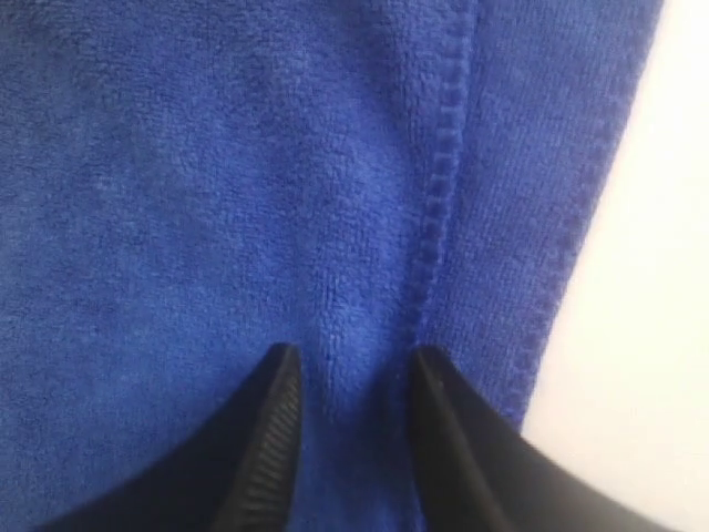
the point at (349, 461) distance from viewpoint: 0.120 meters
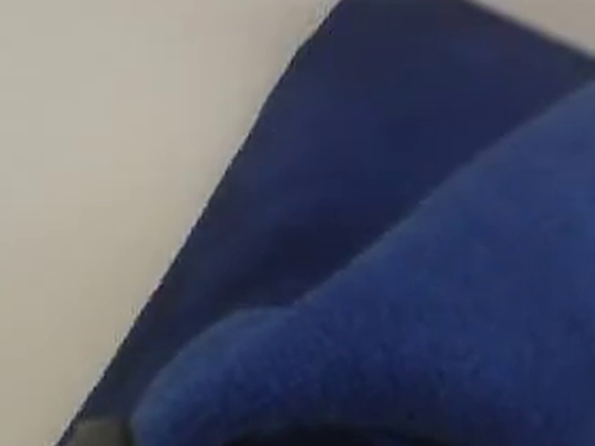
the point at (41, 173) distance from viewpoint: 0.322 meters
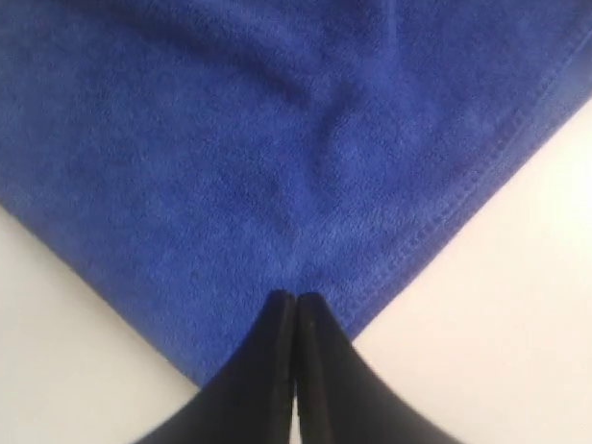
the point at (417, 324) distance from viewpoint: 0.211 meters
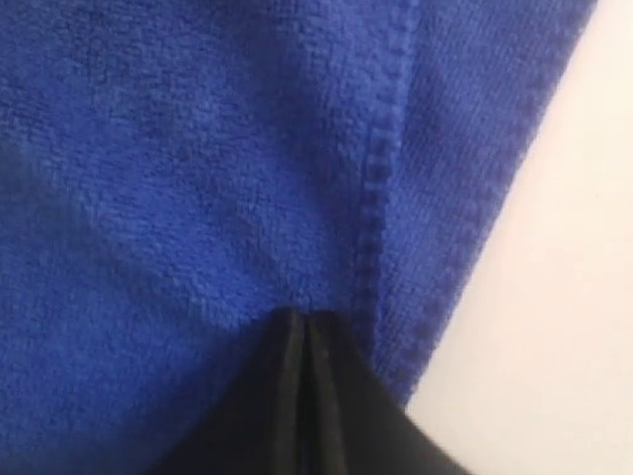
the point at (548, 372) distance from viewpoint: 0.124 meters
